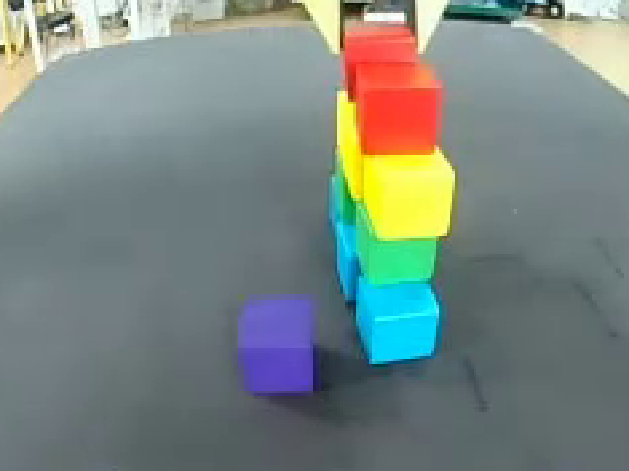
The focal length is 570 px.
Would the yellow cube at pixel x=408, y=188 make it through a 5.4 cm-wide passage? Yes or no? Answer: yes
Find the true width of the purple cube at pixel x=277, y=327. (in cm) Digits only. Answer: 3.0
Taking depth into account, what's the distance between the green cube at pixel x=384, y=260 and the red cube at pixel x=397, y=89 in cm? Digits only. Answer: 7.3
The purple cube at pixel x=277, y=327 from the small solid blue cube at pixel x=397, y=314, distance in cm? Digits only. Answer: 5.1
